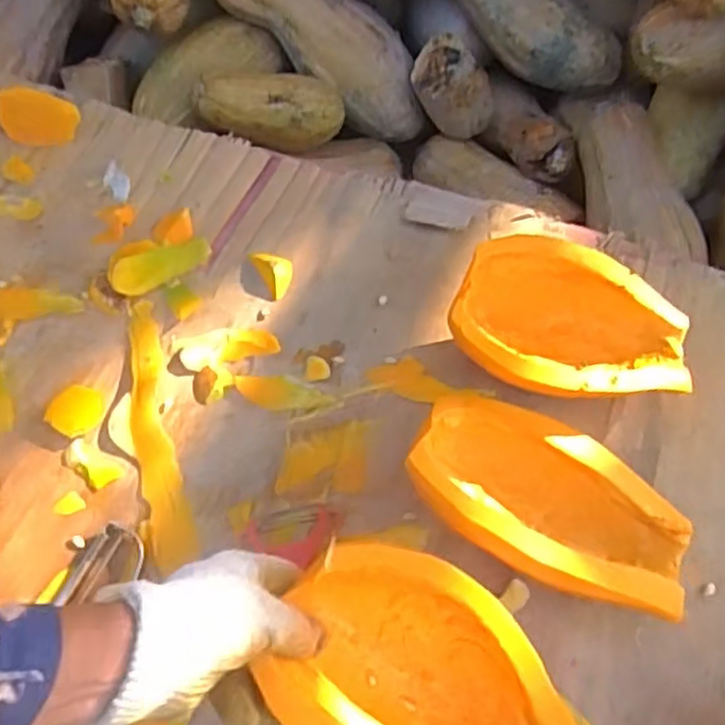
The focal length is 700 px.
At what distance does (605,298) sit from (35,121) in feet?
1.92

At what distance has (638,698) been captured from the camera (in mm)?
499

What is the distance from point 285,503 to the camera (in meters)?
0.56

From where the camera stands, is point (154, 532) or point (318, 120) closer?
point (154, 532)

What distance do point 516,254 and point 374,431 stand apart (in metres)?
0.19

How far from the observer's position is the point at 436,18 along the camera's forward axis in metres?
0.98

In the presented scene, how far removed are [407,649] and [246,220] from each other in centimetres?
41.1

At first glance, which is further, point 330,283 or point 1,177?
point 1,177

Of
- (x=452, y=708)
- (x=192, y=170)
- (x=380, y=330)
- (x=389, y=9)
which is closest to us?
(x=452, y=708)

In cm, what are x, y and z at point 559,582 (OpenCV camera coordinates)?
(13.0, 14.4, 46.9)

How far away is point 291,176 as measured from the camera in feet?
2.28

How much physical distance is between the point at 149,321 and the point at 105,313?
0.04 meters

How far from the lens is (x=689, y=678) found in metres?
0.50

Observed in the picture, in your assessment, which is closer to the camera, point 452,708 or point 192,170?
point 452,708

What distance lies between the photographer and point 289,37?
3.001ft

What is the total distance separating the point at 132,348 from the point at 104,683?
0.32 metres

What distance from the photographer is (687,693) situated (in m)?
0.50

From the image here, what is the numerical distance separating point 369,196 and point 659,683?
47.2 cm

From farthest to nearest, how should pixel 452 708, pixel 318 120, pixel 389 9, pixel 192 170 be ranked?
pixel 389 9
pixel 318 120
pixel 192 170
pixel 452 708

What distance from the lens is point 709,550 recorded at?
1.764ft

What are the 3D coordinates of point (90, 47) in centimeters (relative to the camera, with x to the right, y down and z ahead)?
(-41.8, -48.6, 107.0)

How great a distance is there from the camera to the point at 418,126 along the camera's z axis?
98.9 cm

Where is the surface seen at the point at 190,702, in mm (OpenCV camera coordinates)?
(-92, 182, 395)
